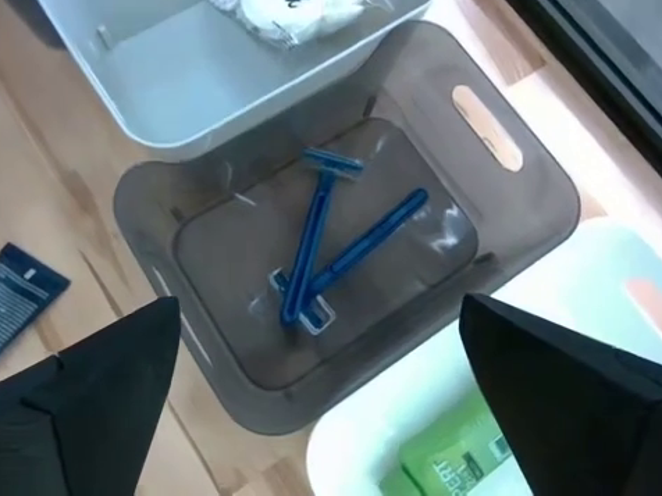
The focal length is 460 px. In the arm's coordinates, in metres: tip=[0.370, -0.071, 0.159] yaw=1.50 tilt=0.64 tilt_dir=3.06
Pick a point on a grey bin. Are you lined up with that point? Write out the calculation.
Grey bin: pixel (513, 204)
Going straight down, the gripper lands at: (305, 354)
Gap right in the image: about 0.119 m
Gap up in the image: about 0.081 m
Image right, in the arm's axes = (cos(yaw), sin(yaw)) = (cos(1.50), sin(1.50)) = (0.071, 0.997)
Image up, in the arm's axes = (-sin(yaw), cos(yaw)) = (-0.997, 0.071)
Move = gap right * image right + gap up * image up = 0.119 * (0.071, 0.997) + 0.081 * (-0.997, 0.071) = (-0.072, 0.124) m
New position = tip + move = (0.370, -0.071) + (-0.072, 0.124) = (0.298, 0.053) m
Length of the move = sqrt((-0.072)^2 + 0.124^2) = 0.143 m
Lined up (within 0.02 m)? 0.143 >= 0.02, so no
